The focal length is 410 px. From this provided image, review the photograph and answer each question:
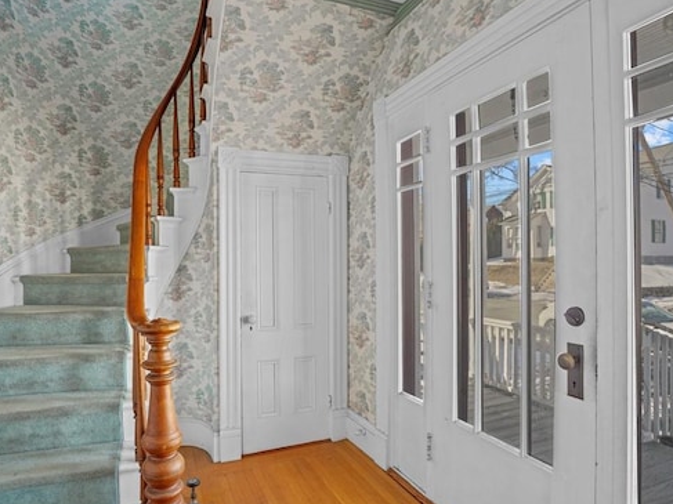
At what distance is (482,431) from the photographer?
72.3 inches

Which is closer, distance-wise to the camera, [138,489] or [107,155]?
[138,489]

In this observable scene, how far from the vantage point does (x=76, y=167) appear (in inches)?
118

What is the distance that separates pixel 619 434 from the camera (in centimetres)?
135

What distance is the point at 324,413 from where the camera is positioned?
2854 mm

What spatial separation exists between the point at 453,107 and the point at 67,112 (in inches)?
109

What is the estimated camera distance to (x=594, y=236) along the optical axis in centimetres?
142

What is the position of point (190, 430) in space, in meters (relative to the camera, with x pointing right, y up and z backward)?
(-1.01, -1.23, -2.70)

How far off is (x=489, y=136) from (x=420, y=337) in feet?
3.57

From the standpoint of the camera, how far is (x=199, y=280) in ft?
8.83

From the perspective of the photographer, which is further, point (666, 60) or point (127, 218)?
point (127, 218)

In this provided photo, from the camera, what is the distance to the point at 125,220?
3259mm

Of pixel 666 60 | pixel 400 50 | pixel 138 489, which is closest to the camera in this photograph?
pixel 666 60

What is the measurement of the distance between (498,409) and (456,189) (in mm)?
994

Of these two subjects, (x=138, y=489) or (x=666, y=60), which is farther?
(x=138, y=489)

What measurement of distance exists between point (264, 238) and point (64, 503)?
5.65 feet

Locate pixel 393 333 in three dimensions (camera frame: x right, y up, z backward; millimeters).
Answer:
(325, -483, -2428)

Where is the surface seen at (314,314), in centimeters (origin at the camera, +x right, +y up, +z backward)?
(-16, -44, -284)

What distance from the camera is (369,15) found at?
233 cm

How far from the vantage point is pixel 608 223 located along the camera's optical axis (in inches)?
54.3

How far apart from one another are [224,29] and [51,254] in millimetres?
1995

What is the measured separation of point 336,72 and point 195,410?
2.39 metres

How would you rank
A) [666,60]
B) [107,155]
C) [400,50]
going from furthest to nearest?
[107,155]
[400,50]
[666,60]
